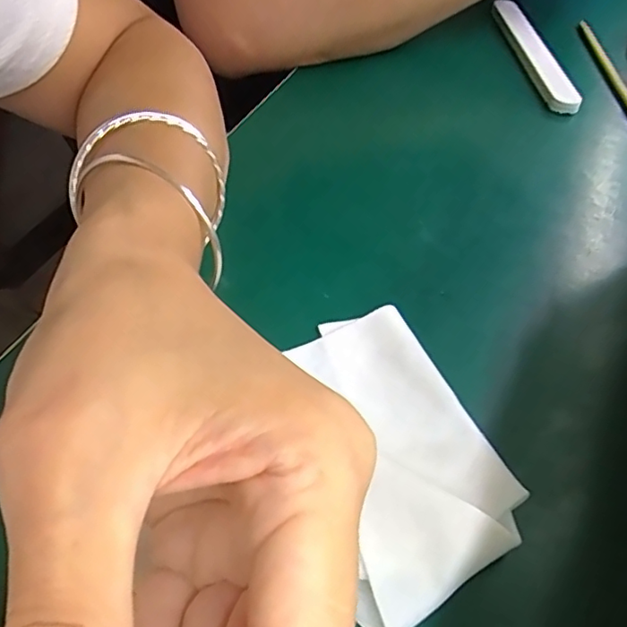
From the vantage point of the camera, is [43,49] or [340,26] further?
[340,26]

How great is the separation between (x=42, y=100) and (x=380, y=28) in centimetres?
22.5

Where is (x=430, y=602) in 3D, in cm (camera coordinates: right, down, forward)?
(3.2, 8.0, 15.7)

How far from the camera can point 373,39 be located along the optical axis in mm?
392

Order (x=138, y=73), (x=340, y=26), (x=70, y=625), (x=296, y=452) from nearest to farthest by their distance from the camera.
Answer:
1. (x=70, y=625)
2. (x=296, y=452)
3. (x=138, y=73)
4. (x=340, y=26)

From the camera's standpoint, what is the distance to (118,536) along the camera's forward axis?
0.095 m

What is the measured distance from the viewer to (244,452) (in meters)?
0.106

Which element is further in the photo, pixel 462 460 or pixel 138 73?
pixel 138 73

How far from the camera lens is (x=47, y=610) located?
0.085 m

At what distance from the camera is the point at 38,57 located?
0.248 metres

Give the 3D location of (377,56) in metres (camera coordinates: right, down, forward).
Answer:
(0.045, -0.181, 0.407)

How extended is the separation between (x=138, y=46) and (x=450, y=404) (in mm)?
219

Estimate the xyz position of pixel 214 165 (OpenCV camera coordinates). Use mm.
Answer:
(-40, -60, 233)

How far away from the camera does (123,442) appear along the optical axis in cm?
10.0

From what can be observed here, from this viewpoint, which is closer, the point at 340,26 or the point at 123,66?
the point at 123,66

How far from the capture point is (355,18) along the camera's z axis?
37.5cm

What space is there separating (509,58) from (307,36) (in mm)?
162

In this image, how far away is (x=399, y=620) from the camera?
0.506 ft

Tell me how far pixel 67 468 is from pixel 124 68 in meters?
0.235

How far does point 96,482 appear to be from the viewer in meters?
0.094

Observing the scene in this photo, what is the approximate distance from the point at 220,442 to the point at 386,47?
37.1cm

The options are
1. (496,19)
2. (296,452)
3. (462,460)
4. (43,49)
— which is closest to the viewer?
(296,452)
